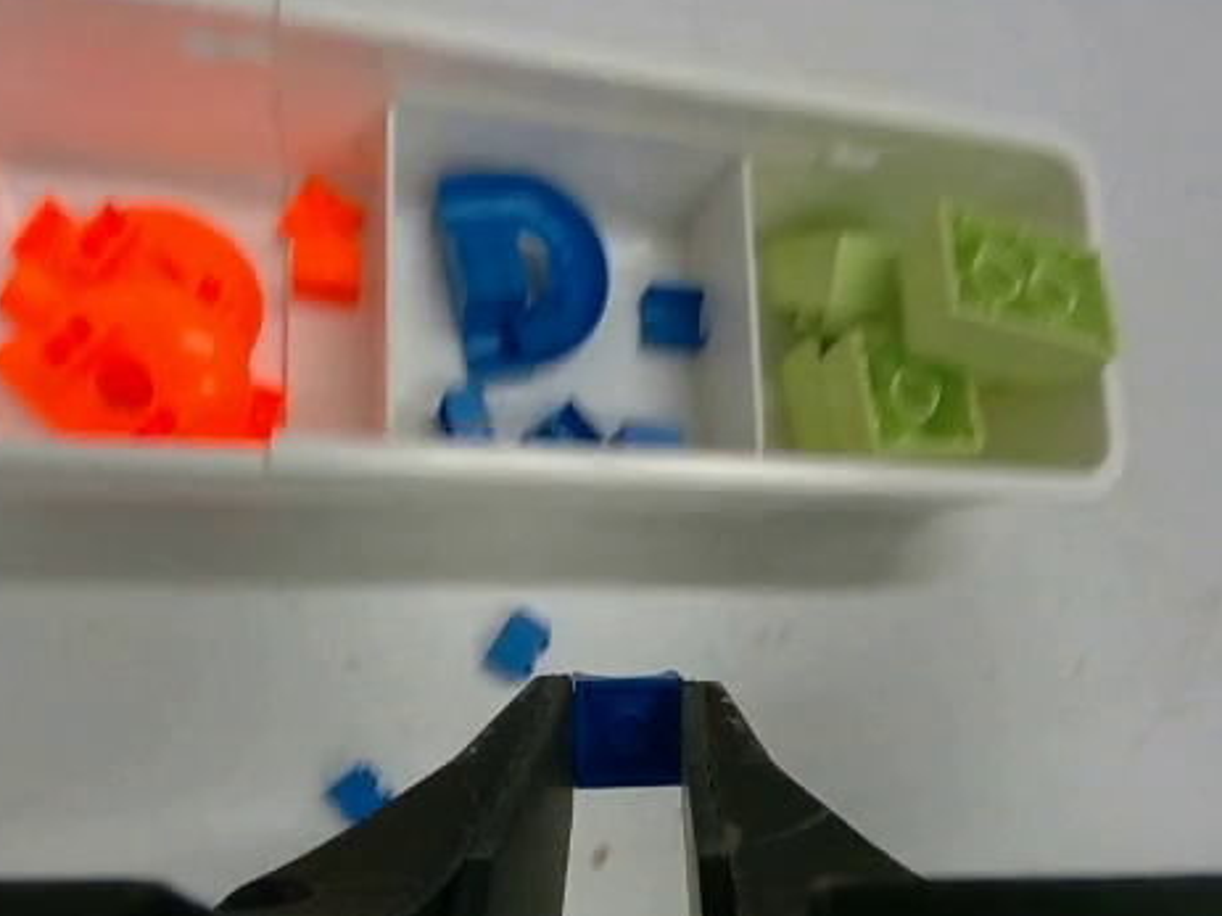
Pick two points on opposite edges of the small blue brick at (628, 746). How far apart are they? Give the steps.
Real size ~ 1.5 cm
Edges: (628, 679), (628, 785)
Size in the image = 785 - 679 = 106 px
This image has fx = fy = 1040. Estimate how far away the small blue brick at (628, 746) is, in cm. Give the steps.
Distance from the camera = focal length * real size / size in the image = 1040 * 1.5 / 106 = 14.7 cm
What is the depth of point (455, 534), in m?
0.26
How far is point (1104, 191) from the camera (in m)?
0.35
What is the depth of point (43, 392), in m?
0.22
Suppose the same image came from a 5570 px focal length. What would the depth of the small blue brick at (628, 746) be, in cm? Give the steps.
Distance from the camera = focal length * real size / size in the image = 5570 * 1.5 / 106 = 78.8 cm
